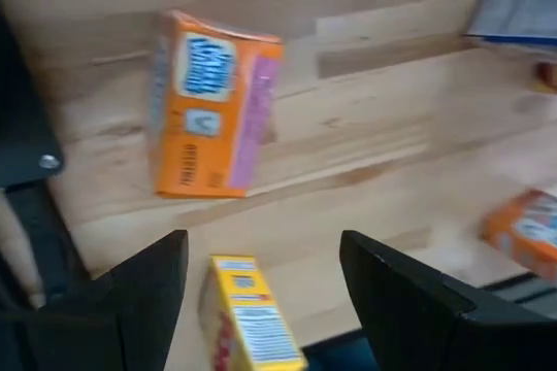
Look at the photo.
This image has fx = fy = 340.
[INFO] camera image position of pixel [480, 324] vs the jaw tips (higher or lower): lower
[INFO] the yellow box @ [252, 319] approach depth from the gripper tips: 10 cm
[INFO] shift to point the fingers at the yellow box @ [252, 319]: 0 cm left, 12 cm down
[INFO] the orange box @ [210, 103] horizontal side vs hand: left
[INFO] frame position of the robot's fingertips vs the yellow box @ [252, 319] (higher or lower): higher
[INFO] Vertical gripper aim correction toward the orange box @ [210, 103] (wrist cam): up
